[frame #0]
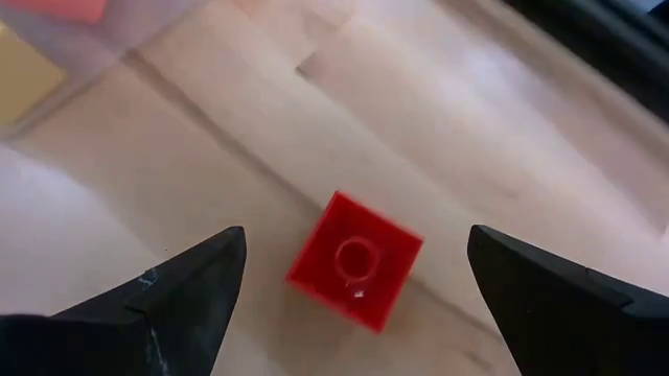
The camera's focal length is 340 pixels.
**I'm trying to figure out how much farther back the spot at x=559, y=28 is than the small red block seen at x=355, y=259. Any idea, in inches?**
2.0

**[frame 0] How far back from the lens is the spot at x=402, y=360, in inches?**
4.7

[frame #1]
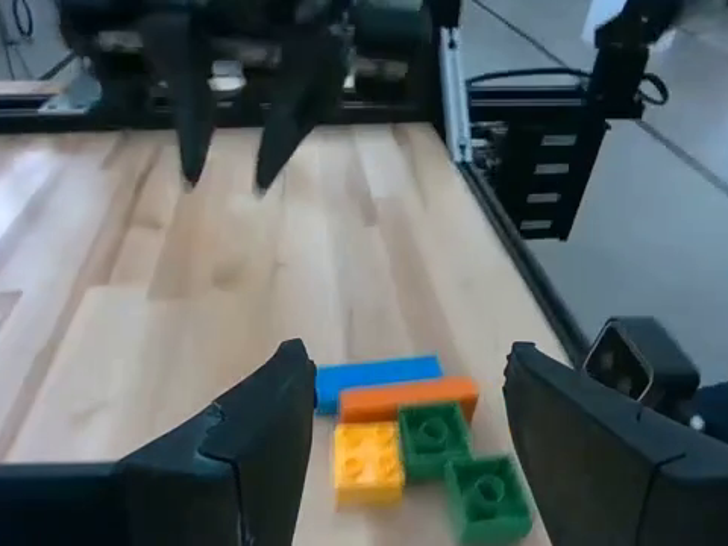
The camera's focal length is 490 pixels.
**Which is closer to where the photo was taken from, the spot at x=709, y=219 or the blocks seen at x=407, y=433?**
blocks seen at x=407, y=433

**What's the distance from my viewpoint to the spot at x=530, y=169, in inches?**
25.5

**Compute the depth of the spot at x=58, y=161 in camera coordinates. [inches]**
19.6

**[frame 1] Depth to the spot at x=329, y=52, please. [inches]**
9.6

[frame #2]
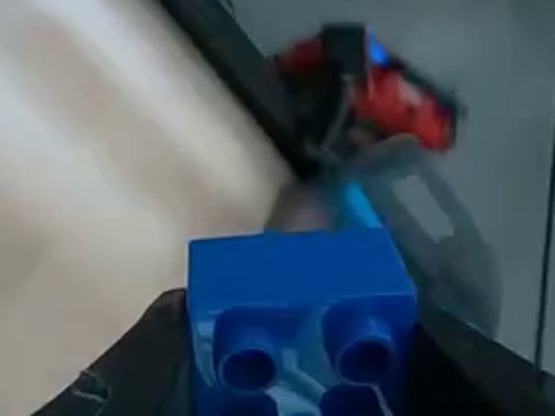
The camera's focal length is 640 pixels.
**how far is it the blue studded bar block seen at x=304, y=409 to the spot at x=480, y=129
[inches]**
116.4

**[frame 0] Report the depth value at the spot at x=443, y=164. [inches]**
5.5

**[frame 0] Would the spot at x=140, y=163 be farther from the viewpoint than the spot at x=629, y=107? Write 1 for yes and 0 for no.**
0

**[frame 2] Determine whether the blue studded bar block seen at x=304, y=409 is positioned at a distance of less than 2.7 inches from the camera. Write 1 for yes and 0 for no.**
0

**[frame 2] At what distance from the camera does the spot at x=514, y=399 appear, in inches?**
2.8

